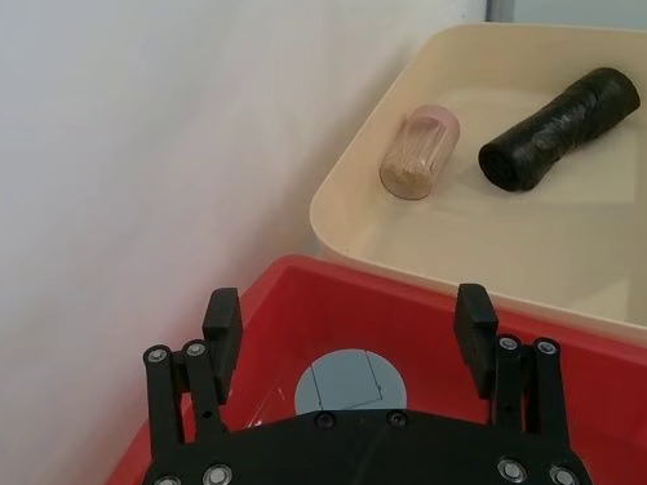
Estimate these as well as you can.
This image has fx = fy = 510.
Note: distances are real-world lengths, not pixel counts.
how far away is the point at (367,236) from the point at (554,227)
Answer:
15.2 cm
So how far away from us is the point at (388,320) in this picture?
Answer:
29.9 cm
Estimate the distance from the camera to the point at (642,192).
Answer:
42.3 cm
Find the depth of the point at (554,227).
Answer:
40.7 cm
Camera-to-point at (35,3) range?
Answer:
18.1 cm
